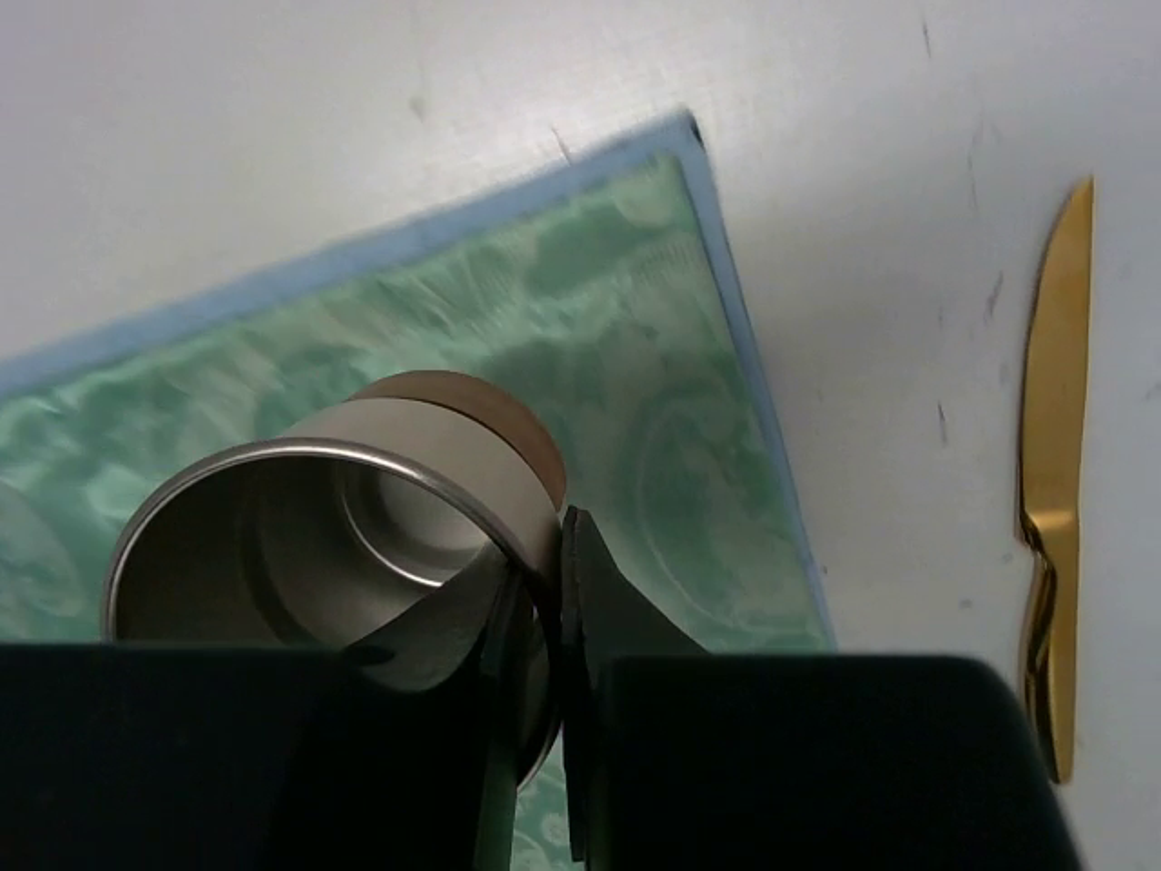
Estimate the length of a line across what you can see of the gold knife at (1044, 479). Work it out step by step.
Actual span ≈ 1.9 cm
Opposite edges: (1021, 478), (1079, 481)
Apparent span = √((1079 - 1021)² + (481 - 478)²) = 58 px
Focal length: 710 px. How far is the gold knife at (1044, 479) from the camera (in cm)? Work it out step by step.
Depth = focal length · actual span / apparent span = 710 · 1.9 / 58 = 23.3 cm
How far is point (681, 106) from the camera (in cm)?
21.8
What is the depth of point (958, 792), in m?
0.030
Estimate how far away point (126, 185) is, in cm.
25.2
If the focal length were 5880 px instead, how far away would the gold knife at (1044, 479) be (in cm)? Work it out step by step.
Depth = focal length · actual span / apparent span = 5880 · 1.9 / 58 = 192.6 cm
